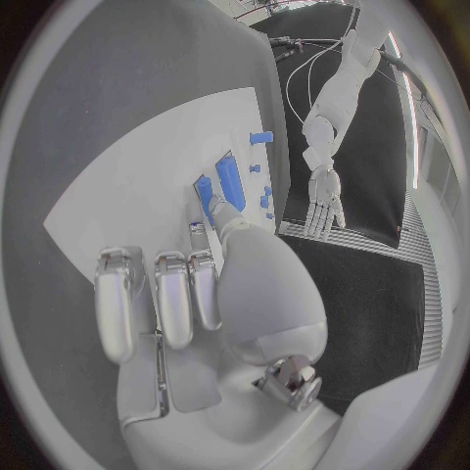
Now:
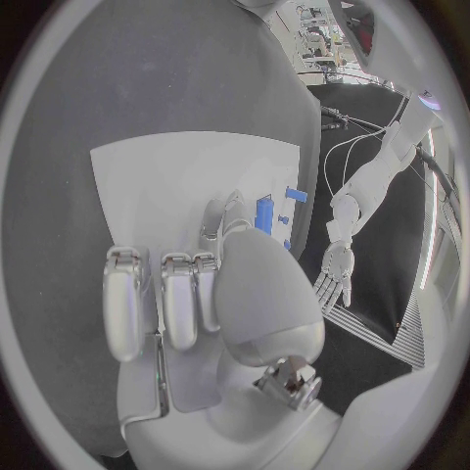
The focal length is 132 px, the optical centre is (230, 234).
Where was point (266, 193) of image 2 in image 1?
[225, 151]
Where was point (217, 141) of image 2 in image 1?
[154, 128]
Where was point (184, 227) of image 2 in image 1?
[150, 232]
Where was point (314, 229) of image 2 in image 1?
[294, 163]
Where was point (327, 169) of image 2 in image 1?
[291, 99]
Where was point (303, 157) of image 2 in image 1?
[261, 96]
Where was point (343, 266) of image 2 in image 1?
[330, 190]
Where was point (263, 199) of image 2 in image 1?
[223, 159]
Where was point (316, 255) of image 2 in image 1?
[302, 186]
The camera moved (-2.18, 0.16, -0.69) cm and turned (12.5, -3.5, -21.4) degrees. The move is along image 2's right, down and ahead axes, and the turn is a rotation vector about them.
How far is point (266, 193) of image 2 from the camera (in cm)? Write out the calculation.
Same point in image 1: (225, 151)
Lens distortion: too large to triangulate
Estimated depth ≈ 21.2 cm
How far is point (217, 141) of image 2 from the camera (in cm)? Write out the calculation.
Same point in image 1: (154, 128)
Lens distortion: too large to triangulate
Estimated depth ≈ 12.3 cm
